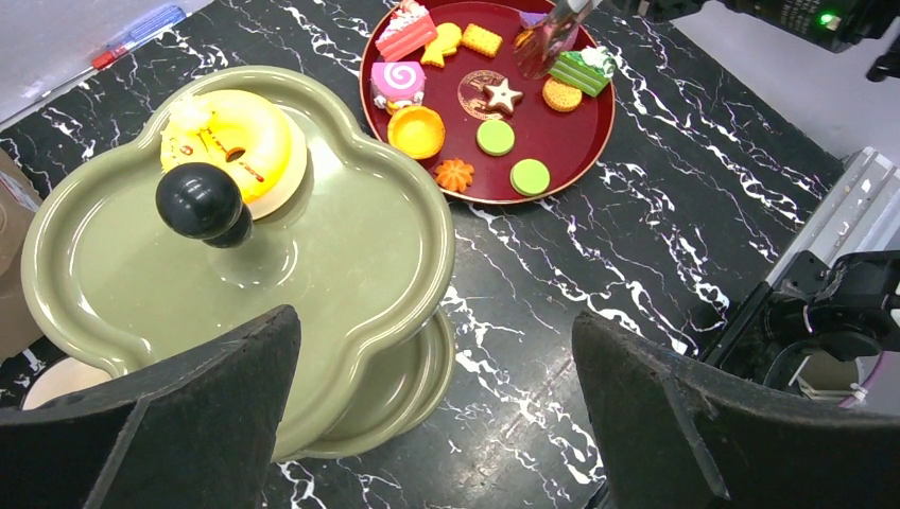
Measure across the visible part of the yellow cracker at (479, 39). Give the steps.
Physical span ≈ 4.8 cm
Opposite edges: (463, 32), (499, 48)
Span in the image = √((499 - 463)² + (48 - 32)²) = 39 px
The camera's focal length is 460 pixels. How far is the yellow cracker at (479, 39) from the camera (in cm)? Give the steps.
Depth = focal length × physical span / span in the image = 460 × 4.8 / 39 = 56.6 cm
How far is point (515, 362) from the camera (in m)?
0.478
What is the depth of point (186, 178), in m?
0.163
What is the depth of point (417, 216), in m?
0.242
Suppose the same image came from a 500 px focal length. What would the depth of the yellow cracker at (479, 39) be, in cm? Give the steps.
Depth = focal length × physical span / span in the image = 500 × 4.8 / 39 = 61.5 cm
